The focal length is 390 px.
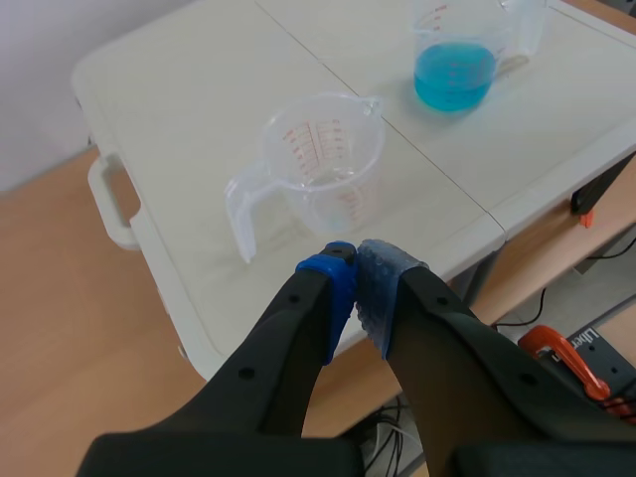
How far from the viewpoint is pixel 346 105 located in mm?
305

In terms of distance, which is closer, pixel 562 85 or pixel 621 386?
pixel 562 85

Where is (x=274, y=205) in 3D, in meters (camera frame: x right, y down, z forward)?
(-0.044, -0.038, 0.368)

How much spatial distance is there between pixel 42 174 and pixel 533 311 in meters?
1.316

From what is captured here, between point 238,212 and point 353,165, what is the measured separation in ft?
0.380

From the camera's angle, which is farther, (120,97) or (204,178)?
(120,97)

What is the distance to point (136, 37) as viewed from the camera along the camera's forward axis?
21.40 inches

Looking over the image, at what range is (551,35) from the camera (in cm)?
42.6

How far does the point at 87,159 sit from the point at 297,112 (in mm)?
631

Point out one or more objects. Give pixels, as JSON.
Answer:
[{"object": "empty clear beaker", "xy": [324, 163]}]

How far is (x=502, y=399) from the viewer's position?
0.207ft

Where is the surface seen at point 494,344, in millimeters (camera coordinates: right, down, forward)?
(33, 19, 75)

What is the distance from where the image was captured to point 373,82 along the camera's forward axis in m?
0.430

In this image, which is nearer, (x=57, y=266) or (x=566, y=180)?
(x=566, y=180)

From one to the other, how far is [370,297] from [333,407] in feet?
1.333

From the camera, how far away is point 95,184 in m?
0.425

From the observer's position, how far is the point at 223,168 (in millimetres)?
400

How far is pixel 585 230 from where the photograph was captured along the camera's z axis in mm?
542
